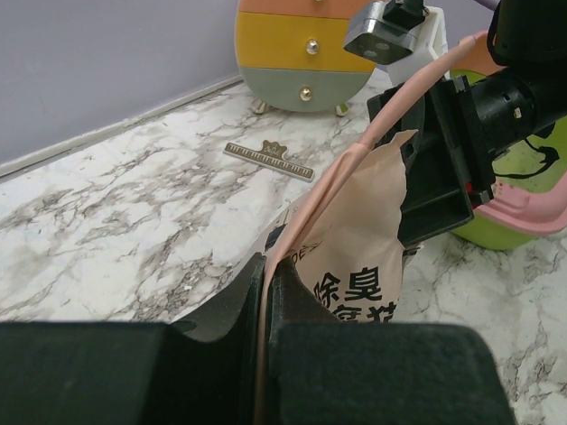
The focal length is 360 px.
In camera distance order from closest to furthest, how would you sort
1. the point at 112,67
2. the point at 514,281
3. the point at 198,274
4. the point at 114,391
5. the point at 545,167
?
the point at 114,391, the point at 198,274, the point at 514,281, the point at 112,67, the point at 545,167

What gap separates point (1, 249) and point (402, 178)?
463 millimetres

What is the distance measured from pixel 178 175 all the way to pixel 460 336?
522mm

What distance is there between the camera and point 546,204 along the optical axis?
15.58 inches

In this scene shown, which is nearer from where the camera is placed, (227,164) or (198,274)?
(198,274)

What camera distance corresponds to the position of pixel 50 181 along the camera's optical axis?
493 millimetres

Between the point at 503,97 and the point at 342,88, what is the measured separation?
1.255 ft

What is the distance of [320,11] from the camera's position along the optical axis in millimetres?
506

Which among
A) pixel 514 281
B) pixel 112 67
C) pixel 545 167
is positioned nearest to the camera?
pixel 514 281

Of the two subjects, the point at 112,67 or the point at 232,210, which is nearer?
the point at 232,210

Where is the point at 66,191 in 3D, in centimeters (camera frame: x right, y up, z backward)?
(-29.7, 2.8, -48.4)

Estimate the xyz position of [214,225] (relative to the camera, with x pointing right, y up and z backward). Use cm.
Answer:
(-9.0, -1.7, -46.5)

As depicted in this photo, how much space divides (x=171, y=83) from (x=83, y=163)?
22.0cm

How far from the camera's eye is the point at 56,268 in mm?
404

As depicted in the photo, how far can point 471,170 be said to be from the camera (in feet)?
0.778

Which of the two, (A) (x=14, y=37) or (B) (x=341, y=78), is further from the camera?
(B) (x=341, y=78)

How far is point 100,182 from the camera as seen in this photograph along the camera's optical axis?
499mm

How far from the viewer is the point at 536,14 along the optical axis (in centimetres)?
21.8

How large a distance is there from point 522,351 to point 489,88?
29.9cm

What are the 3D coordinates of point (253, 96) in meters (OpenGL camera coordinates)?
(-0.058, 0.223, -0.682)

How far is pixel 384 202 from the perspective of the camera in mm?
169

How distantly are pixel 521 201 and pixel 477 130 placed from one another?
0.759 feet

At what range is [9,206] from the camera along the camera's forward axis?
45.9 cm
